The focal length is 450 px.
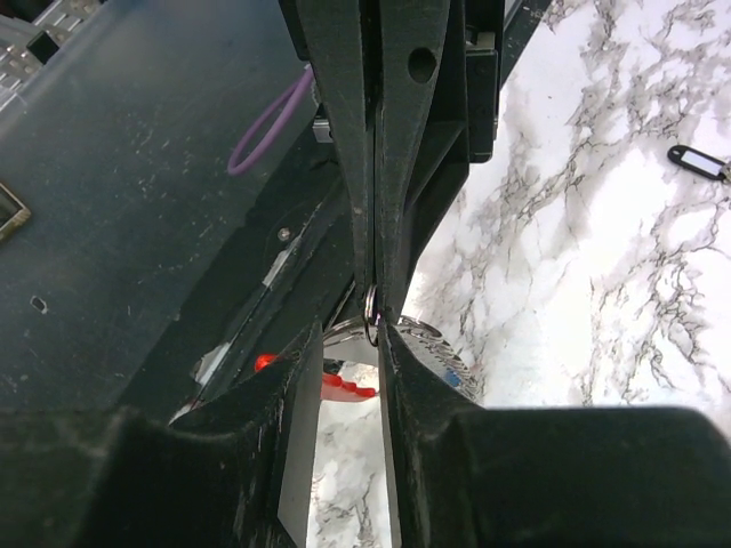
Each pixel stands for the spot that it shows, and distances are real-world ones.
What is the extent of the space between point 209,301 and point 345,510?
0.671ft

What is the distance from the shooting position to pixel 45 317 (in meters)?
0.414

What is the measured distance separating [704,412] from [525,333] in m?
0.126

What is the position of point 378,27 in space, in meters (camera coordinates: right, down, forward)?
(0.003, -0.074, 0.133)

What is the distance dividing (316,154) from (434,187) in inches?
11.15

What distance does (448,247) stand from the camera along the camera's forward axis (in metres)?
0.380

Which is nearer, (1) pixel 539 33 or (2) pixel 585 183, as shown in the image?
(2) pixel 585 183

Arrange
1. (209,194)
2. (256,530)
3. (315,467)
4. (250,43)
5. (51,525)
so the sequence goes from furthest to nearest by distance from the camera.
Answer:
1. (250,43)
2. (209,194)
3. (315,467)
4. (256,530)
5. (51,525)

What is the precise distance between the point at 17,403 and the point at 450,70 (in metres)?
0.443

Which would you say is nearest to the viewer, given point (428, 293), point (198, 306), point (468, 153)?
point (468, 153)

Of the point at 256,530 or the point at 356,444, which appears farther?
the point at 356,444

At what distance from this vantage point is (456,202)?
1.299ft

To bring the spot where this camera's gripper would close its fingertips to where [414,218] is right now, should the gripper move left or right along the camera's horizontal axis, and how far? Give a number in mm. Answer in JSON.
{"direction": "right", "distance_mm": 23}

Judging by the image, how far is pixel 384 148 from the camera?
0.138 meters

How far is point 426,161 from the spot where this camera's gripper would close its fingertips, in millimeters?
67

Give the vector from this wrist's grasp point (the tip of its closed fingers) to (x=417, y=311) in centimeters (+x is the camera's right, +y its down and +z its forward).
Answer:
(4.5, 0.8, 21.4)

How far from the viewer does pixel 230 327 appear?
0.380 meters

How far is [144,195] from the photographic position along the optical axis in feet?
1.487

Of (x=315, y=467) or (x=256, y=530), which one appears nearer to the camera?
(x=256, y=530)

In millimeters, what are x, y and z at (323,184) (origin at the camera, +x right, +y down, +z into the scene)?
(-42, -87, 423)

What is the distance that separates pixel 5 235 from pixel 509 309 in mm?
502

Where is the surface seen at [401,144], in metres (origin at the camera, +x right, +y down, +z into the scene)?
(0.010, -0.040, 0.137)

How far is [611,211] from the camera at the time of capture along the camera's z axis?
0.370 meters

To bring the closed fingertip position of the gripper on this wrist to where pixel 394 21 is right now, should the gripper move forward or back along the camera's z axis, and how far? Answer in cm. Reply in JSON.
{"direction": "back", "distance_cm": 2.4}

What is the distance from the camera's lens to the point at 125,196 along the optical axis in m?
0.457

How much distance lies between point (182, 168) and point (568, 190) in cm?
37.3

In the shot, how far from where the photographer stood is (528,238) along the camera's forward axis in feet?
1.219
